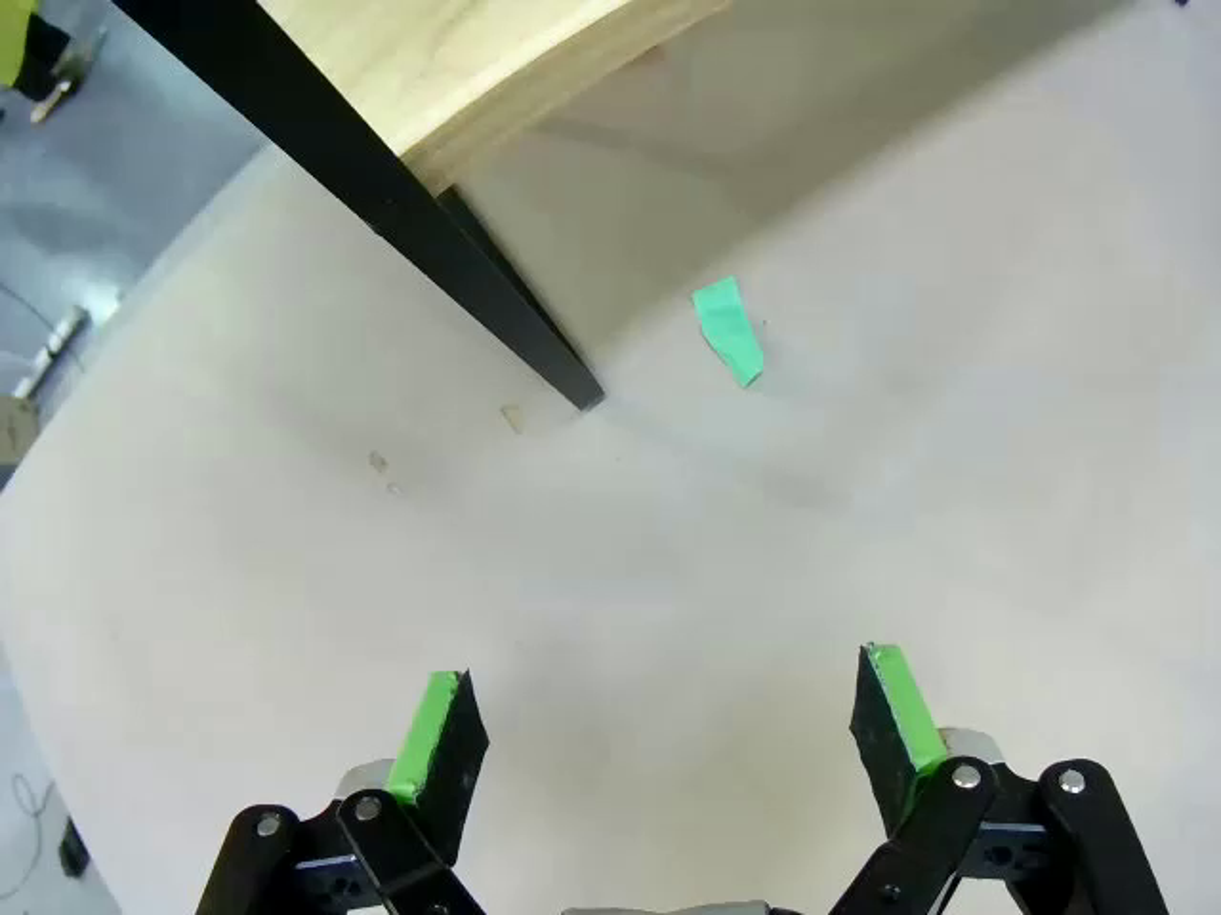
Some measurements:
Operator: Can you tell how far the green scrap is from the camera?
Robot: 24.6 centimeters
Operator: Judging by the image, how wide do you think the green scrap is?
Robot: 1.8 centimeters
